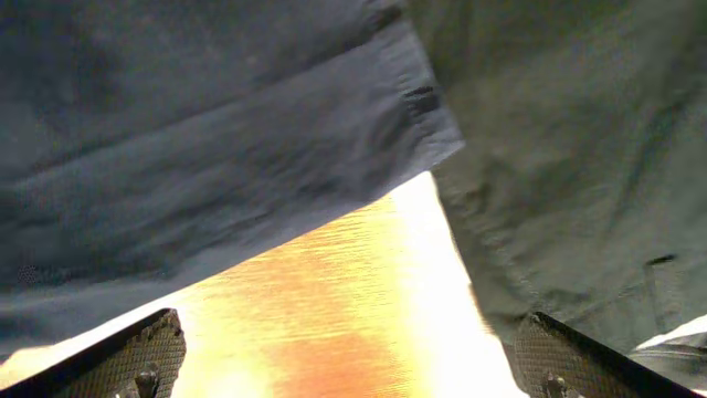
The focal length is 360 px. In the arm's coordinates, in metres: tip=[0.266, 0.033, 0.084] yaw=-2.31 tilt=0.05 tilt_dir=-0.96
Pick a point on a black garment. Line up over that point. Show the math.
Black garment: pixel (563, 166)
Going straight down, the gripper lands at: (349, 198)
Error right in the picture ~ 0.095 m
Error up in the picture ~ 0.022 m
Picture right, in the arm's axes = (cos(yaw), sin(yaw)) = (cos(-2.31), sin(-2.31)) = (-0.674, -0.739)
Picture up, in the arm's axes = (-sin(yaw), cos(yaw)) = (0.739, -0.674)
Move = error right * picture right + error up * picture up = 0.095 * (-0.674, -0.739) + 0.022 * (0.739, -0.674) = (-0.048, -0.085) m
Goal = tip + move = (0.266, 0.033) + (-0.048, -0.085) = (0.218, -0.052) m
Length of the move = sqrt((-0.048)**2 + (-0.085)**2) = 0.098 m
Already lined up (within 0.02 m)? 0.098 >= 0.02, so no
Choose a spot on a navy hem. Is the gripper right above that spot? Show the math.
Navy hem: pixel (199, 144)
Going straight down, the gripper lands at: (349, 198)
Error right in the picture ~ -0.073 m
Error up in the picture ~ 0.027 m
Picture right, in the arm's axes = (cos(yaw), sin(yaw)) = (cos(-2.31), sin(-2.31)) = (-0.674, -0.739)
Picture up, in the arm's axes = (-sin(yaw), cos(yaw)) = (0.739, -0.674)
Move = error right * picture right + error up * picture up = -0.073 * (-0.674, -0.739) + 0.027 * (0.739, -0.674) = (0.069, 0.036) m
Goal = tip + move = (0.266, 0.033) + (0.069, 0.036) = (0.335, 0.069) m
Length of the move = sqrt(0.069**2 + 0.036**2) = 0.078 m
Lined up (within 0.02 m)? 0.078 >= 0.02, so no
